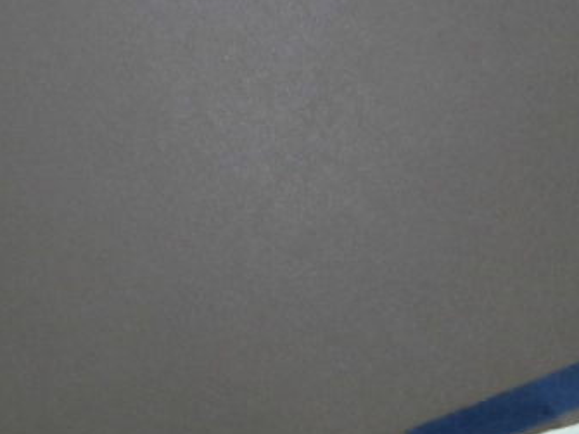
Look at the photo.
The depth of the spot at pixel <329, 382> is 0.20 m.
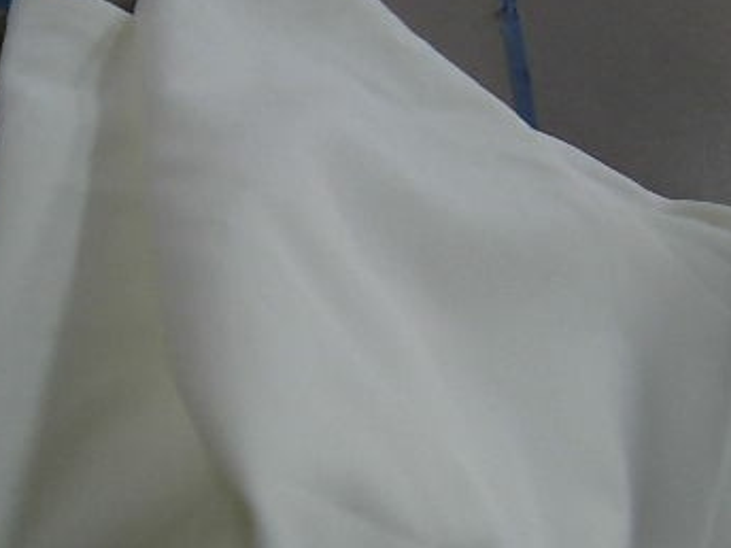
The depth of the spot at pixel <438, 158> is 0.27 m.
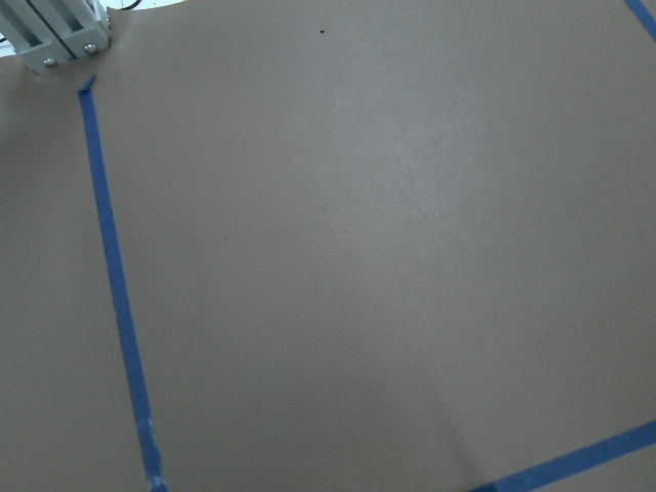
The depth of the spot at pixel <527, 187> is 0.30 m.
